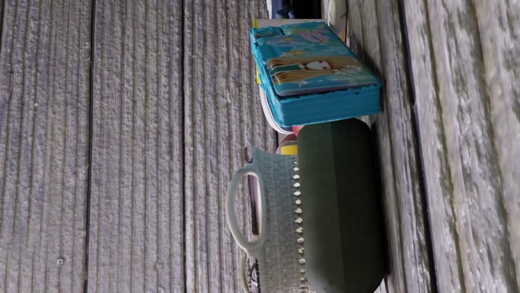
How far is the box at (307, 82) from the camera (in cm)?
53.9
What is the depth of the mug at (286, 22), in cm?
71.1
